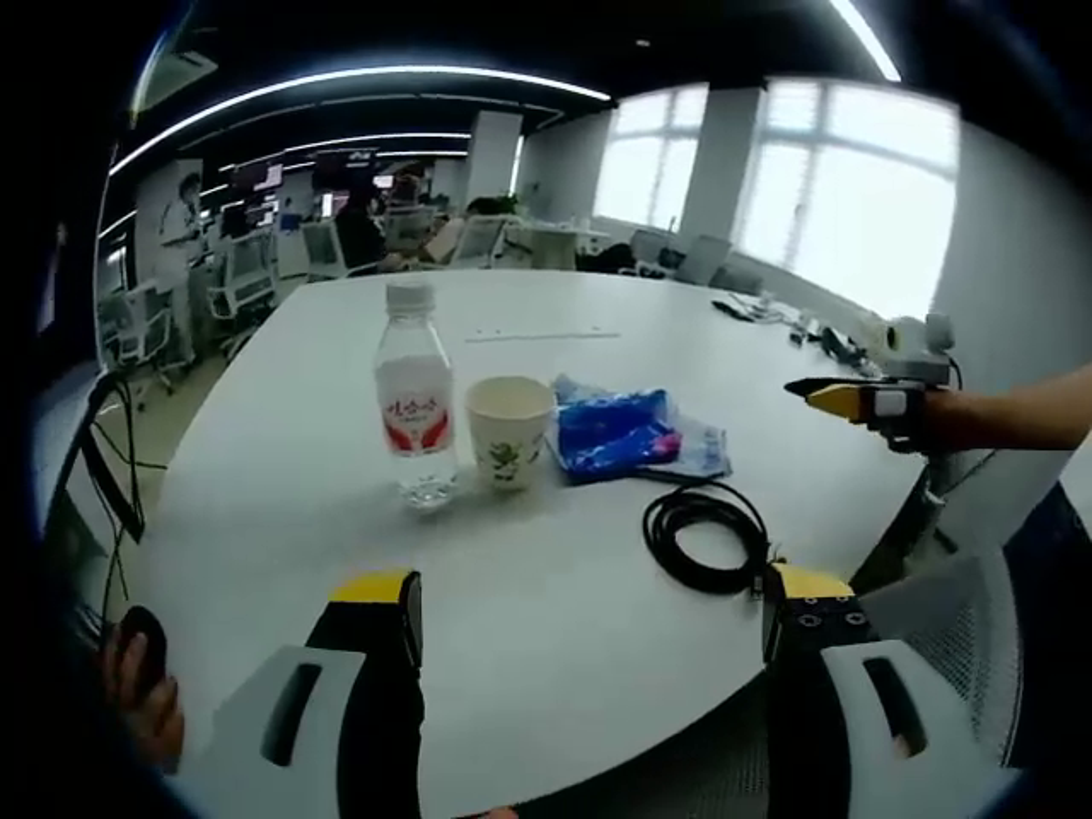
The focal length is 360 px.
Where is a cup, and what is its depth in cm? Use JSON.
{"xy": [502, 451], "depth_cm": 27.8}
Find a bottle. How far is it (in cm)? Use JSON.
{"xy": [412, 359], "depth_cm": 20.6}
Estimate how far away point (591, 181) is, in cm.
410.3
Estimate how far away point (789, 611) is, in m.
0.08
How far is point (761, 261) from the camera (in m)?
2.34
